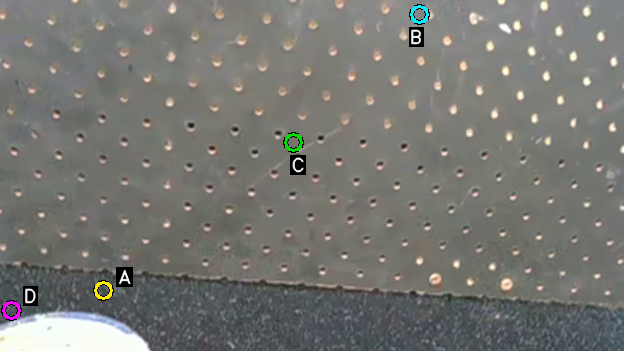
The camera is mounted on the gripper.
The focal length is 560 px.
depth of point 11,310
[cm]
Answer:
31.5 cm.
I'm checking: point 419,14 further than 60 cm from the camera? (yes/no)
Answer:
No.
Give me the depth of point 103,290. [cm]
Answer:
34.1 cm.
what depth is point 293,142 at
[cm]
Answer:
33.0 cm.
